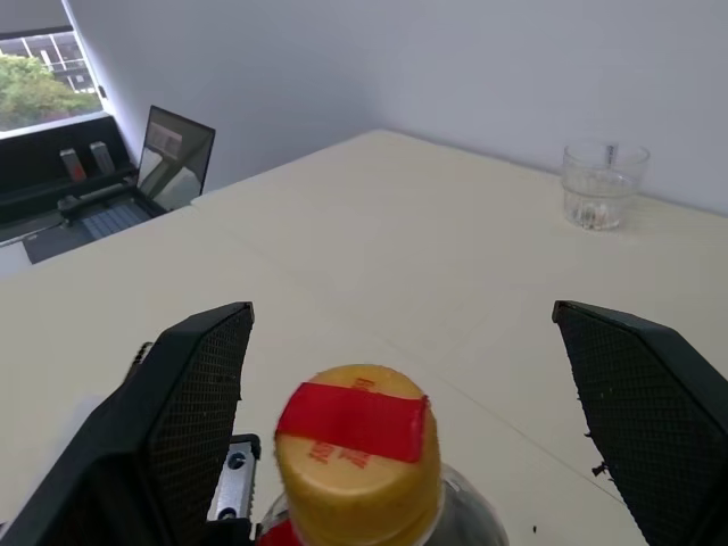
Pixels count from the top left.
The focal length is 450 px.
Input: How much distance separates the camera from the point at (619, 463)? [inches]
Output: 3.1 inches
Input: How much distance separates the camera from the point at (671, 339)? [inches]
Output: 2.9 inches
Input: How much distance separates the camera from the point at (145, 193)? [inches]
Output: 40.4 inches
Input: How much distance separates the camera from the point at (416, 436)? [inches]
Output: 3.2 inches
